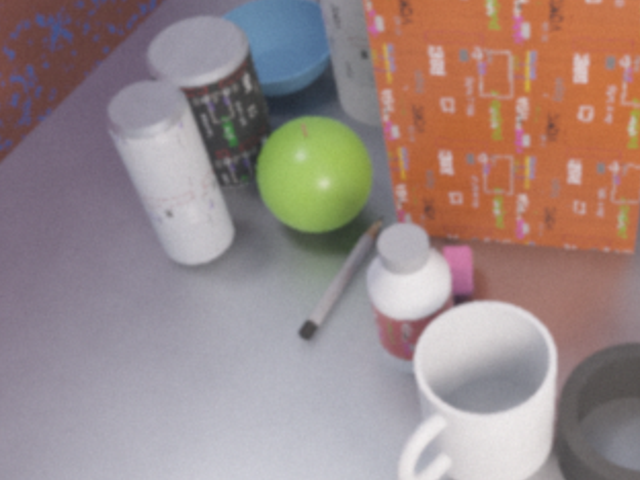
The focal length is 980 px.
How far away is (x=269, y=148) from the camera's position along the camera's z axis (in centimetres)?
70.3

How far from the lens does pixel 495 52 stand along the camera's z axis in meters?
0.576

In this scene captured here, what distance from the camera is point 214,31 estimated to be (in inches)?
28.77

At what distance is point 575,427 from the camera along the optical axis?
0.545 m

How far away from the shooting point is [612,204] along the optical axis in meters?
0.645

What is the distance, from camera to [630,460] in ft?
1.890

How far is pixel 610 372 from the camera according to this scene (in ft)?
1.896

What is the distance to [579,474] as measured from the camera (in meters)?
0.545

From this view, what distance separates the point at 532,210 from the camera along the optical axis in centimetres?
66.9
